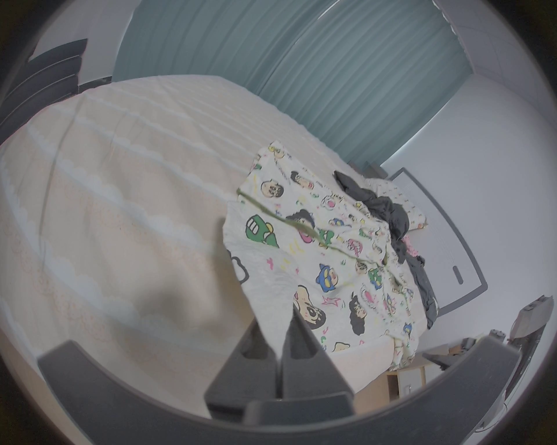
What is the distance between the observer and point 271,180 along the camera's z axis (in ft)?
0.805

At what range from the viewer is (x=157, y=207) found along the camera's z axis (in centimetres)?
11.9

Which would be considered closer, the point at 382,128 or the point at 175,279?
the point at 175,279

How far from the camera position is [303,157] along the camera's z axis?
0.504 meters

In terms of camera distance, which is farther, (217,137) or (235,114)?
(235,114)

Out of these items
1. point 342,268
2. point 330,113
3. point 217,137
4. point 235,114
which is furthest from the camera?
point 330,113

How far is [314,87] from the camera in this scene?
1.065m

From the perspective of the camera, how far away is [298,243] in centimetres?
19.1

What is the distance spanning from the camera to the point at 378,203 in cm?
56.6

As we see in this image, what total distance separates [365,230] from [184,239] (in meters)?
0.412

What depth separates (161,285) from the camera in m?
0.088

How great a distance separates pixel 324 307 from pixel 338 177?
0.552 meters

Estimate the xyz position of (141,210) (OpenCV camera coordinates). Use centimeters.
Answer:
(-12.2, -1.1, 10.6)

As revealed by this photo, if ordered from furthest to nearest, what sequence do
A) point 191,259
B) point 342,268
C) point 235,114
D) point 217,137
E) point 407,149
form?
point 407,149 → point 235,114 → point 217,137 → point 342,268 → point 191,259

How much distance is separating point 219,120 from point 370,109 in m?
1.684

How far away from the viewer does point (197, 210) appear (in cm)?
14.4

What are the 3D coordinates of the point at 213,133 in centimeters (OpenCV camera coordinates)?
(-12.5, -17.5, 25.6)

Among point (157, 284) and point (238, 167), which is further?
point (238, 167)

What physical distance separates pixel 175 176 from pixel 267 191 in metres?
0.128

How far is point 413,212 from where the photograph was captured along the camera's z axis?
3.485 ft

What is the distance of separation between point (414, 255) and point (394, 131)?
1.503 metres

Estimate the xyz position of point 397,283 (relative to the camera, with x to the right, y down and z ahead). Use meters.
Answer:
(0.316, 0.163, 0.317)

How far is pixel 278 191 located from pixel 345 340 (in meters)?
0.234
